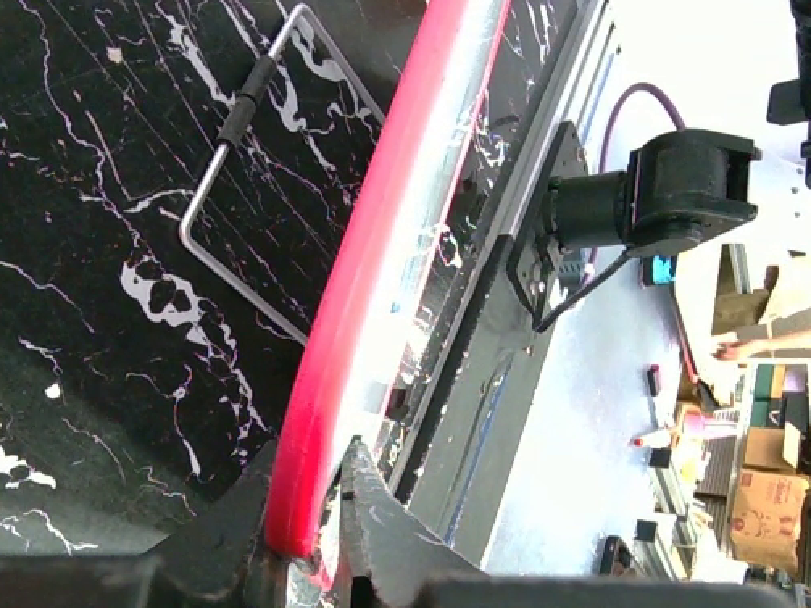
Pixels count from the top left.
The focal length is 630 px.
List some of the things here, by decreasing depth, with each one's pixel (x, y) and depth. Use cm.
brown cardboard box: [773, 450], 333.9 cm
brown cardboard box: [768, 507], 319.4 cm
bent metal wire handle: [262, 74], 30.7 cm

